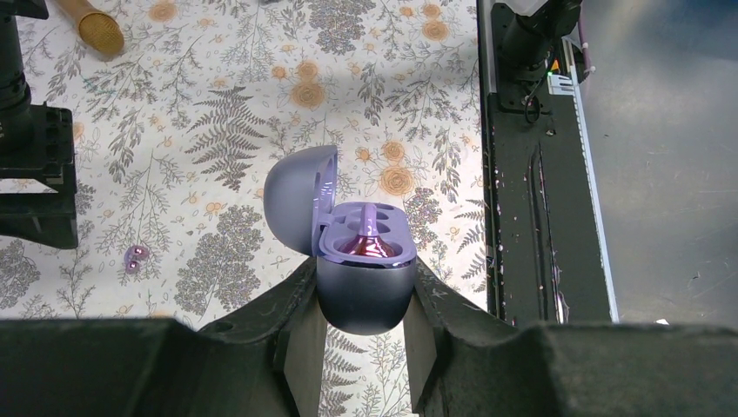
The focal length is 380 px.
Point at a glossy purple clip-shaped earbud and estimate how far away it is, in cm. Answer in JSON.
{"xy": [137, 254], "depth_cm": 40.7}
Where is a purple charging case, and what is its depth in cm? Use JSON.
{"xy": [365, 282], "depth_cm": 9.4}
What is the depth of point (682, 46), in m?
0.57
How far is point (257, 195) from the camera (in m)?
0.45
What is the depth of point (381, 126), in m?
0.49
